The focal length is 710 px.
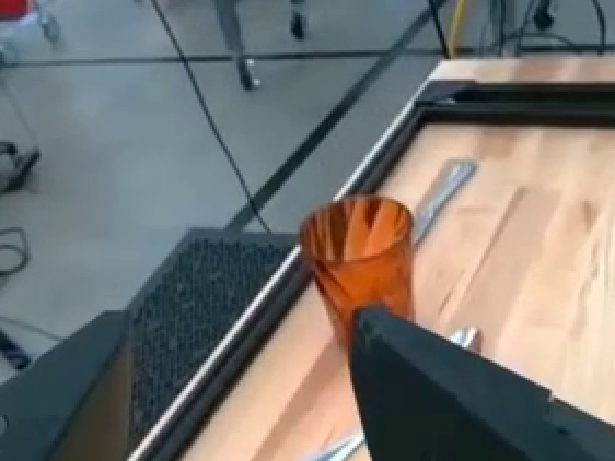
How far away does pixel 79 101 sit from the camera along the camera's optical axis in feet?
11.570

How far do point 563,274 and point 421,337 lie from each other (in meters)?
0.594

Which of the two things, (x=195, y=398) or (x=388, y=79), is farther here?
(x=388, y=79)

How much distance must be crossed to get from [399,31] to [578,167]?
2.727 metres

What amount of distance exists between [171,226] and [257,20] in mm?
1942

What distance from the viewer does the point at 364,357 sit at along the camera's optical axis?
0.339ft

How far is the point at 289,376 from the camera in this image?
609 mm

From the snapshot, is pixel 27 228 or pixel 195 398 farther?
pixel 27 228

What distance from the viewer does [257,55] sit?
3.523m

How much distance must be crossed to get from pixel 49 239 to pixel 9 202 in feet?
1.467

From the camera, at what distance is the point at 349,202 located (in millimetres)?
593

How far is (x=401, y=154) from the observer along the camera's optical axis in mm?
875

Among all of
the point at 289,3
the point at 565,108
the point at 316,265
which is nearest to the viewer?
the point at 316,265

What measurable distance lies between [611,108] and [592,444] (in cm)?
84.6

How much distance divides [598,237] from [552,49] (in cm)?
240.7

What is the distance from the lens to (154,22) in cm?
432.8

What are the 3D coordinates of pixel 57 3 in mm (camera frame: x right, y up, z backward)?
(-1764, 1616, -4773)

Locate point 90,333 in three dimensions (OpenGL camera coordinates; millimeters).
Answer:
(-29, -14, -91)

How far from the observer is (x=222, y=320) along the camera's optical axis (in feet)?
3.346

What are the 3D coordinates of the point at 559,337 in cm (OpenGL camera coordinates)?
(19.1, -8.4, -59.6)

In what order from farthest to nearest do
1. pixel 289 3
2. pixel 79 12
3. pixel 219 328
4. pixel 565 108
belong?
pixel 79 12 → pixel 289 3 → pixel 219 328 → pixel 565 108

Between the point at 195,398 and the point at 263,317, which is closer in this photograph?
the point at 195,398

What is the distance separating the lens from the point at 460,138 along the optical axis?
0.877 metres
